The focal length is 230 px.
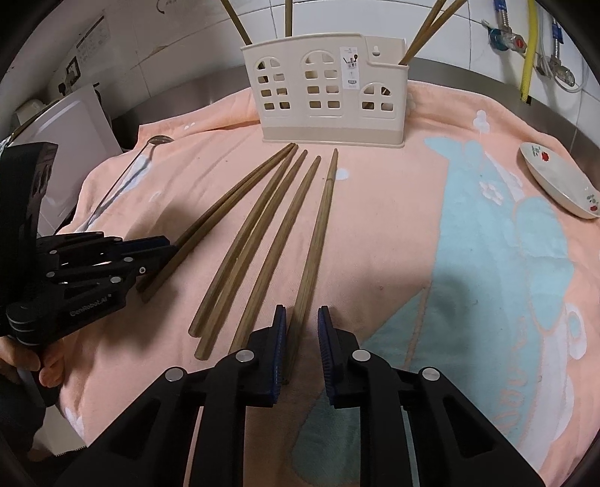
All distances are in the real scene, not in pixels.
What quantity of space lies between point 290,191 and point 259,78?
161 millimetres

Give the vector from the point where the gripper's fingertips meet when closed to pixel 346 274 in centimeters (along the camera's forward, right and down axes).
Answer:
(1.5, 2.9, -2.4)

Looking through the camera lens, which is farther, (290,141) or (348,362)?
(290,141)

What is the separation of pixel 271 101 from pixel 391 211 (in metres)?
0.202

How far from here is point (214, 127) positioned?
13.73 inches

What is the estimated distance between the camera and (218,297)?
0.147 m

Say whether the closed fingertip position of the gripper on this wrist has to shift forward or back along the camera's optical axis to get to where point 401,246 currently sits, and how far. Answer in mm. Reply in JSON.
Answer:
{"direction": "forward", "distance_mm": 24}

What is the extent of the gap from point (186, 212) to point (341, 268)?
16.3cm

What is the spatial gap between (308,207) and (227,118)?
10.94 inches

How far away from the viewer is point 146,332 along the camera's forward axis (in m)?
0.134

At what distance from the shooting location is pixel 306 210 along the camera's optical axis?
0.618 feet

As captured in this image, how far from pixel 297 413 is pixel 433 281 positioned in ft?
0.370

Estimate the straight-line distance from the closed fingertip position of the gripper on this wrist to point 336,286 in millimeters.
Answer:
30

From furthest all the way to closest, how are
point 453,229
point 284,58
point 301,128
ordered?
point 301,128
point 284,58
point 453,229

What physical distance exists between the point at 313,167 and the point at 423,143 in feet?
0.545

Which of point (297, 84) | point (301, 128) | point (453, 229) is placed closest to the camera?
point (453, 229)

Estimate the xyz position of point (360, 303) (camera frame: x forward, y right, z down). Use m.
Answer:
(0.131, 0.036, 0.028)

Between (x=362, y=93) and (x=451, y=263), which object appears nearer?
(x=451, y=263)

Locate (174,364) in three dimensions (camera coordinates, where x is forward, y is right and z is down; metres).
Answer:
(0.118, -0.078, 0.069)

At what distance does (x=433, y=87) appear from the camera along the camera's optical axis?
0.242m

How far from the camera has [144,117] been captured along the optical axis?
38.3 cm

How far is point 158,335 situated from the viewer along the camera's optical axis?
13.2cm

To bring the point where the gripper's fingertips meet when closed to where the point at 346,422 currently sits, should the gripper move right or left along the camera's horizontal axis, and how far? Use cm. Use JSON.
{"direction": "right", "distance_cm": 2.2}

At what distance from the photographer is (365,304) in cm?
13.0

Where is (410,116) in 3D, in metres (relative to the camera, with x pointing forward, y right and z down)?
(0.295, 0.181, -0.226)

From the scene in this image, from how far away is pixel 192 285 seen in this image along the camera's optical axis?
0.508 feet

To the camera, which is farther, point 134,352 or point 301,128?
point 301,128
